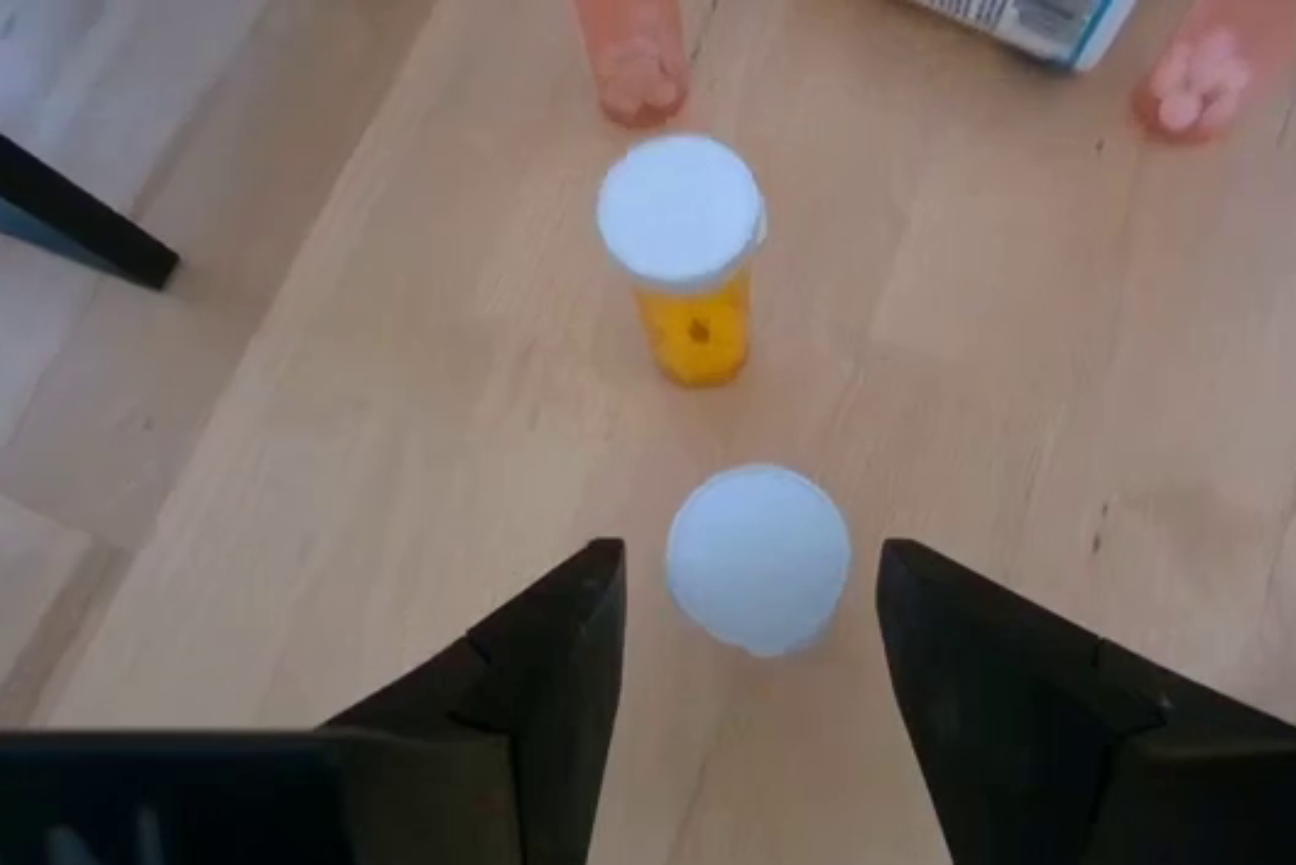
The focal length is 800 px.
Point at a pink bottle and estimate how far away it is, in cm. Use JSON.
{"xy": [652, 50], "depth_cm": 17.5}
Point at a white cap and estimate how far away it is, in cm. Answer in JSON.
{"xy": [679, 207], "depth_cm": 12.4}
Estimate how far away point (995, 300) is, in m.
0.181
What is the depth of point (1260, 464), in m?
0.168
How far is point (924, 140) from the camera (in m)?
0.192
